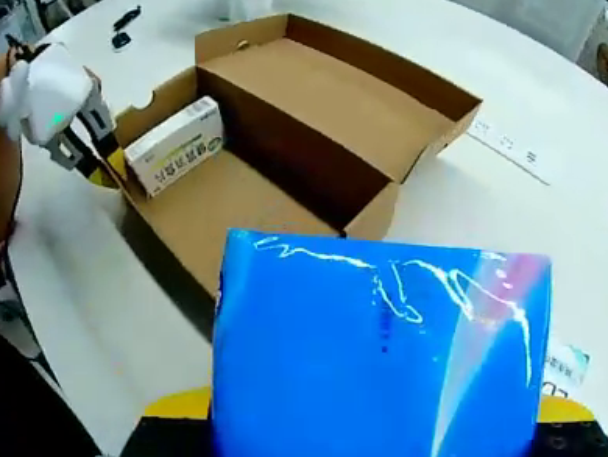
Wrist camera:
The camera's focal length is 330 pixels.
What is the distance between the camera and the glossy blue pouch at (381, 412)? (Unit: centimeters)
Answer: 6.4 centimeters
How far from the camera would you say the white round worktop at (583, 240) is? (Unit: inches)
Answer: 12.1 inches
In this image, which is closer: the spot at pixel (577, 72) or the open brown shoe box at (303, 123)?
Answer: the open brown shoe box at (303, 123)
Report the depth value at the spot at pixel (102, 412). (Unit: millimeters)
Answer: 237 millimeters
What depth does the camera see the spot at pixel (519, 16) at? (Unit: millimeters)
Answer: 687 millimeters
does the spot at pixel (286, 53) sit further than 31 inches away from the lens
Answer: nope
